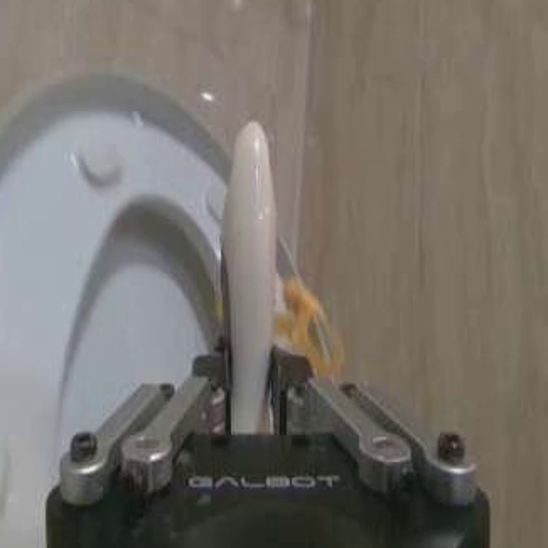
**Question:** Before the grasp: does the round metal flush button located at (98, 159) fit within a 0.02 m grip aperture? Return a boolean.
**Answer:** False

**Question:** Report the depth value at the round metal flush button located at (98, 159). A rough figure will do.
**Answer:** Roughly 46 cm.

